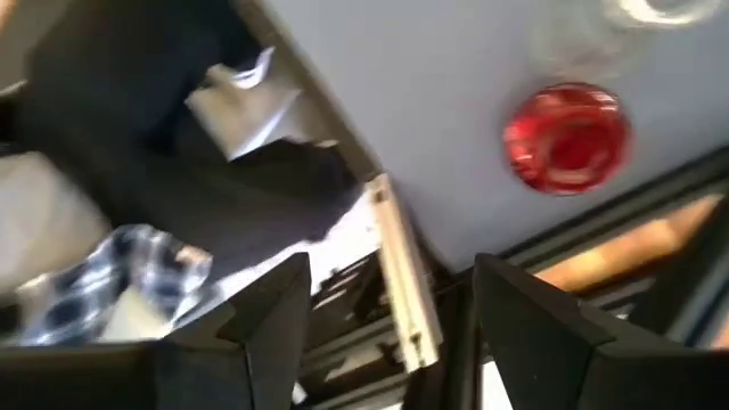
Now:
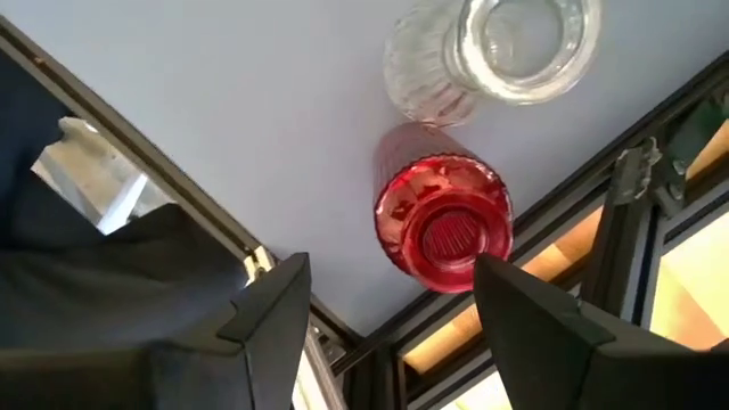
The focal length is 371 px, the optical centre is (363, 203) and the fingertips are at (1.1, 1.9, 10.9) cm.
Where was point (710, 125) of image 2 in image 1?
out of view
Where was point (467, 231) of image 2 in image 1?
[585, 148]
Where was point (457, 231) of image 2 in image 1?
[576, 148]
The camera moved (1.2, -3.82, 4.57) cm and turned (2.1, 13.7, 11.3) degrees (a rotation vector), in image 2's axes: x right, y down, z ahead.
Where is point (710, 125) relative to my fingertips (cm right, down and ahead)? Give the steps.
Match in image 1: out of view, so can't triangulate
Depth: about 19.5 cm
Right of the camera: about 18.4 cm
Down from the camera: about -4.1 cm
Offset = (right, down, depth) - fingertips = (18.4, -4.1, 19.5) - (1.1, 1.9, 10.9) = (17.3, -6.0, 8.6) cm
Between the fingers? no
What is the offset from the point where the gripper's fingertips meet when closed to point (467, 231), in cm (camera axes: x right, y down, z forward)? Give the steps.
Match in image 1: (585, 148)
Lens distortion: small
Corrected for the turn = (585, 148) rotated by (-2.1, -13.7, -11.3) degrees = (466, 137)
Parallax in y = 137 - 231 = -94 px
Pixels from centre = 137 - 203 = -66 px
Depth = (focal length * move down - pixels from centre * move ahead) / parallax = (371 * (-3.82) - (-66) * 4.57) / (-94) = (-1417.22 - (-301.62)) / (-94) = -1115.6 / (-94) = 11.9 cm
Right of the camera = (x - centre x) * depth / focal length = (467 - 363) * 11.9 / 371 = 3.3 cm
Down from the camera = (y - centre y) * depth / focal length = (231 - 203) * 11.9 / 371 = 0.9 cm
Offset = (right, down, depth) - fingertips = (3.3, 0.9, 11.9) - (1.1, 1.9, 10.9) = (2.2, -1.0, 1.0) cm
Between the fingers? maybe
